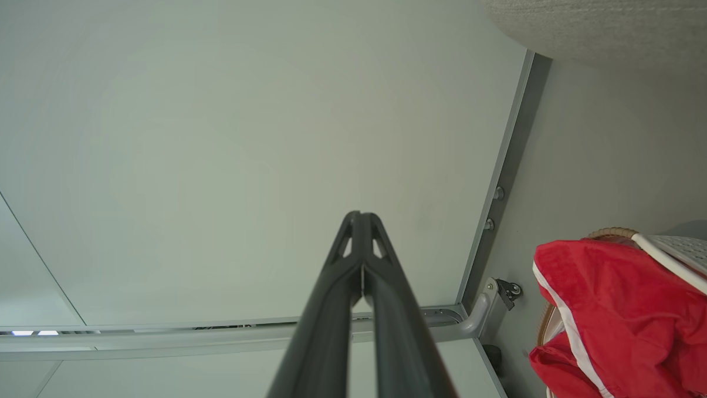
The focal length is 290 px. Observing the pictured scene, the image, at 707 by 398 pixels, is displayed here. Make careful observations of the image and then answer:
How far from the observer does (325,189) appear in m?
0.69

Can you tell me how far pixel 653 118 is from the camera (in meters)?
0.41

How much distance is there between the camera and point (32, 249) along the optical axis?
2.222 ft

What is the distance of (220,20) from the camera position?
506 mm

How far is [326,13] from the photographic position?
20.38 inches

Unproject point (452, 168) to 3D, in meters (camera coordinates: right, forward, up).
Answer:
(0.239, 0.696, 0.074)

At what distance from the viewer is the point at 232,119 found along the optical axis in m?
0.59

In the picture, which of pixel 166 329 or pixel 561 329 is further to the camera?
pixel 166 329

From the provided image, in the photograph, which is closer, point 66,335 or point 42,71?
point 42,71

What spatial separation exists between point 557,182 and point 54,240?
1185mm

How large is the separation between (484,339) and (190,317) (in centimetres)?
91.1

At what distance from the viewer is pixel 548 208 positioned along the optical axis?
0.63 meters

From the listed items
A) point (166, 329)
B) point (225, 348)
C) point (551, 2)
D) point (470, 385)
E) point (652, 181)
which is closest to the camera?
point (551, 2)

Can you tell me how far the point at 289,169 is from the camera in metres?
0.66

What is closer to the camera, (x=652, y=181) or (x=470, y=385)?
(x=652, y=181)

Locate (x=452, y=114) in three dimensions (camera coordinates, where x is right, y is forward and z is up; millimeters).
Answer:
(218, 630, 186)

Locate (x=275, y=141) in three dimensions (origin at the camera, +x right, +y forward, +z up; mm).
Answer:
(-169, 625, 124)

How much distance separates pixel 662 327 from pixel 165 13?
2.709ft

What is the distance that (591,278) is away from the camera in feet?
1.09

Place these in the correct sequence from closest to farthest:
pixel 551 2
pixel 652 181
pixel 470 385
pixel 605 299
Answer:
pixel 551 2
pixel 605 299
pixel 652 181
pixel 470 385

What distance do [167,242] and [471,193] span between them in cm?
78.1

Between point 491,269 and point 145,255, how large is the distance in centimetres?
96.4

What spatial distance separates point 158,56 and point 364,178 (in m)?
0.48
